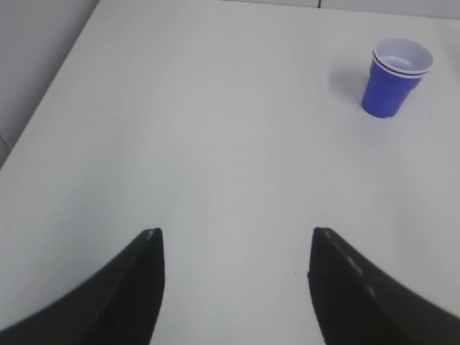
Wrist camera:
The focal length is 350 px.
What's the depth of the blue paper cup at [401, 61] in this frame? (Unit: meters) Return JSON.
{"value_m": 0.476}
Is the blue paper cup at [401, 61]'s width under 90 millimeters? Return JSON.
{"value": true}
